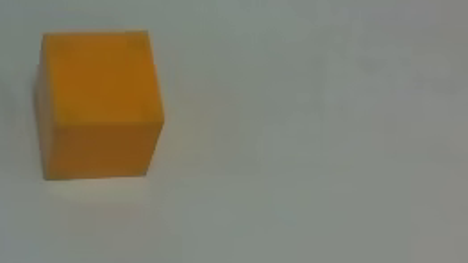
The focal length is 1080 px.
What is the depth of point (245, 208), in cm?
39.0
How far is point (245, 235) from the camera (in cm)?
38.3
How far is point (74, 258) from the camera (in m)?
0.369
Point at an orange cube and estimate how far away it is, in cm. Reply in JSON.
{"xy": [102, 106], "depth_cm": 36.2}
